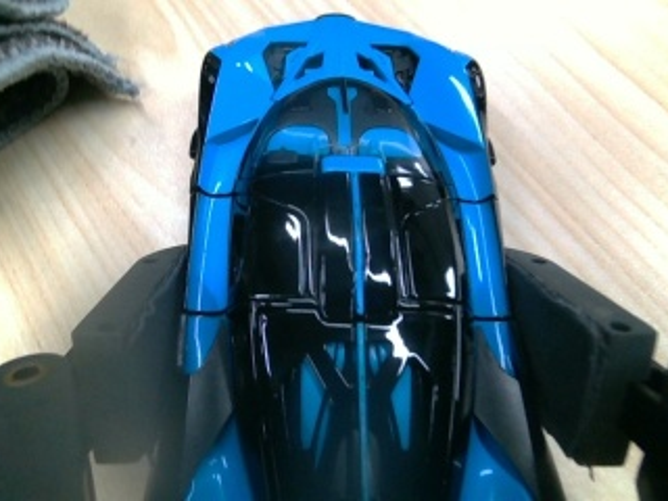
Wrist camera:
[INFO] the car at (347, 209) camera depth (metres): 0.076
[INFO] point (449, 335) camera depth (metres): 0.074
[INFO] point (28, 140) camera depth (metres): 0.122
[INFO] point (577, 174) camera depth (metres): 0.132
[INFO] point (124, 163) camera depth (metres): 0.122
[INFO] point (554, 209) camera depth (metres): 0.127
